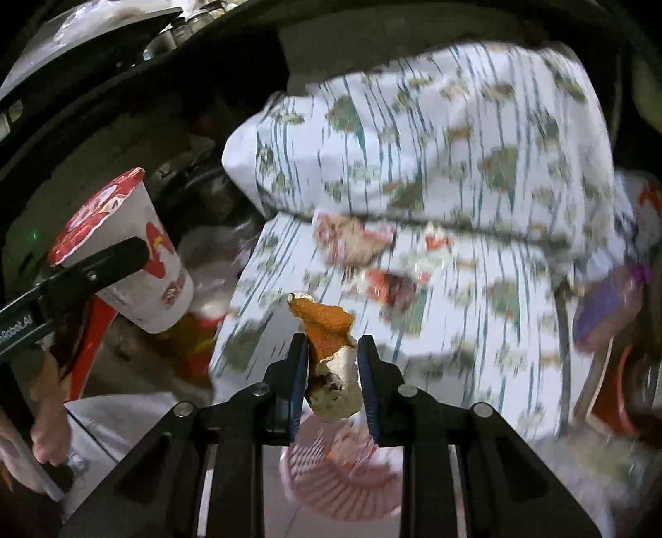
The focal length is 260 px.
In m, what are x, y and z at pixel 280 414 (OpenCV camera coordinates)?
(-0.015, 0.043, 0.070)

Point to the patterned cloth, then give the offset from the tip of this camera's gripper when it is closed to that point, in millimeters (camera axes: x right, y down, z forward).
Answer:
(455, 186), offset (189, -171, 205)

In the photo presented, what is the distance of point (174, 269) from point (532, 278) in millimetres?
473

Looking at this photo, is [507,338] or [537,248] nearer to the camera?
[507,338]

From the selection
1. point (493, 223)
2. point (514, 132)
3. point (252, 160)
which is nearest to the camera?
point (514, 132)

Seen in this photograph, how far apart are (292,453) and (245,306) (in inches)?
10.98

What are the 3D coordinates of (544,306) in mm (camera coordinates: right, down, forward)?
(332, 48, 287)

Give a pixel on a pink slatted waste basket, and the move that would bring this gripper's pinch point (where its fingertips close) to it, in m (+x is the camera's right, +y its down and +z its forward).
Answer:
[344,484], offset (0.030, 0.432, 0.298)

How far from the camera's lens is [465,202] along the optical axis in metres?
0.34

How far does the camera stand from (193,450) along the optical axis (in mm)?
51

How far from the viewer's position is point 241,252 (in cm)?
62.5

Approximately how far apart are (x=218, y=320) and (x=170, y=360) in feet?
0.69

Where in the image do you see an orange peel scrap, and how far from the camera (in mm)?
(327, 344), 111 mm

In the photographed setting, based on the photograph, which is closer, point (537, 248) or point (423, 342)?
point (423, 342)

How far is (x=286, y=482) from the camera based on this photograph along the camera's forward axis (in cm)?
31.6

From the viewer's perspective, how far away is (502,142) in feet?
0.82

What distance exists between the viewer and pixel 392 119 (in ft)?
1.13

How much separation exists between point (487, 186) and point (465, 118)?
0.363 feet

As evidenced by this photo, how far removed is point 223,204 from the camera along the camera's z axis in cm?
53.2

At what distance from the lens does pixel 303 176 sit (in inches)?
16.83
